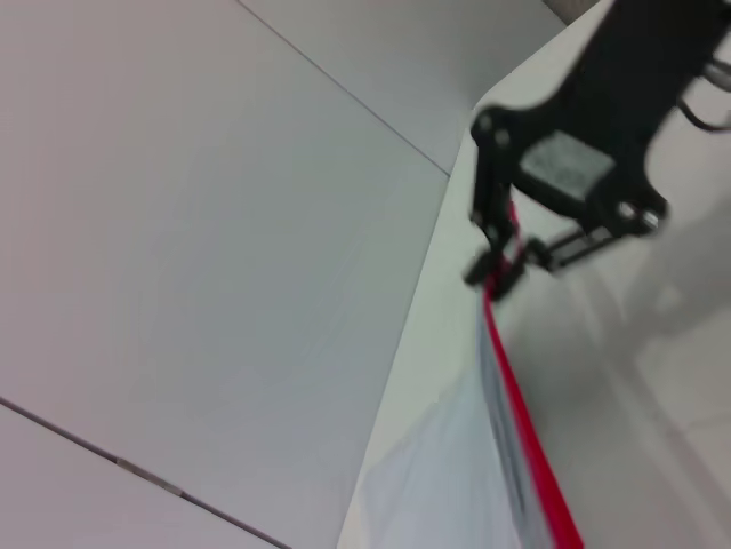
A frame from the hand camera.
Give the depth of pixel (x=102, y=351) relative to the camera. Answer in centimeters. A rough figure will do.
44 cm
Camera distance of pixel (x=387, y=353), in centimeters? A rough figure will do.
60 cm
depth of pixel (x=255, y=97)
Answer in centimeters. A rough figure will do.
61 cm
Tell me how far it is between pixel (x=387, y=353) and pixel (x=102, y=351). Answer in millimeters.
246 mm
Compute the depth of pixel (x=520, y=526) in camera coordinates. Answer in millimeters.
362 mm
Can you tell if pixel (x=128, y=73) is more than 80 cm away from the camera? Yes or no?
No
